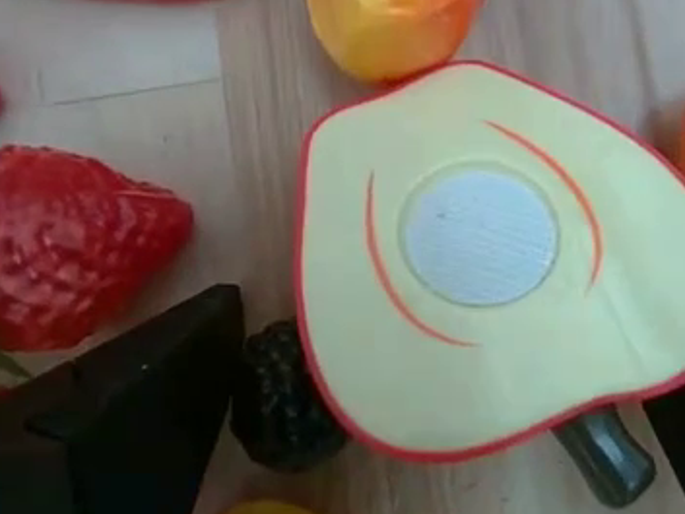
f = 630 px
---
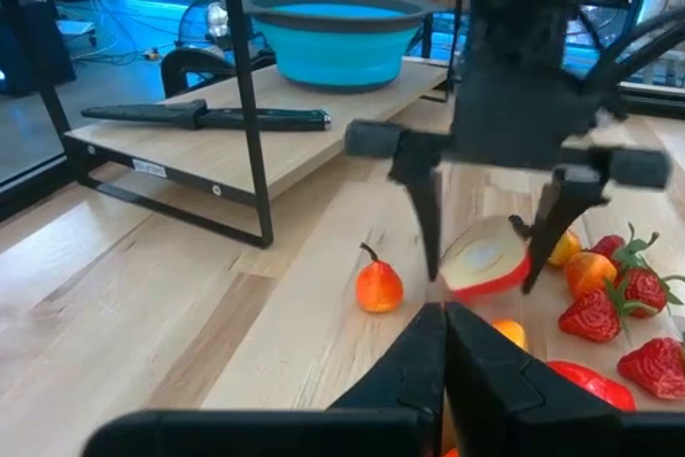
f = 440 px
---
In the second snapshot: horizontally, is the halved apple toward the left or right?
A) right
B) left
A)
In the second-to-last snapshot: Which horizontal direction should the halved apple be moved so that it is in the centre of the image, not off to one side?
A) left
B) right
A)
